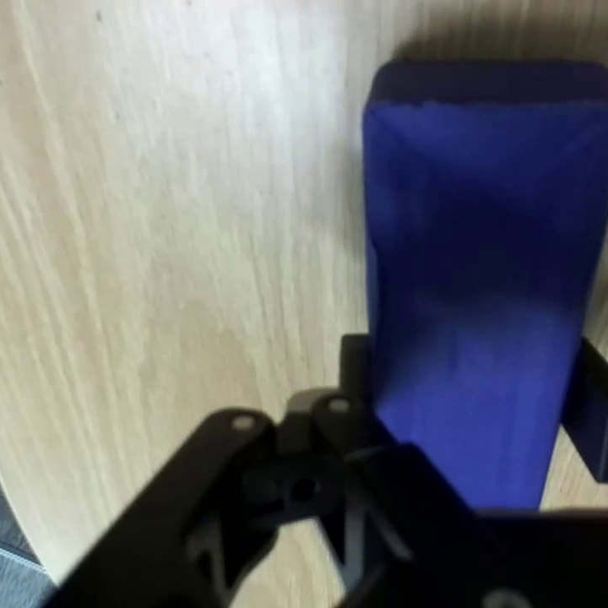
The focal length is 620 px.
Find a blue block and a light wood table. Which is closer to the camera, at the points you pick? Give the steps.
Blue block: pixel (491, 211), depth: about 12.7 cm
Light wood table: pixel (159, 278), depth: about 19.6 cm
Compare the depths: 12.7 < 19.6
Answer: blue block
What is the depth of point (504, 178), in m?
0.123
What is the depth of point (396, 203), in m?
0.129
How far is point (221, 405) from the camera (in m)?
0.226
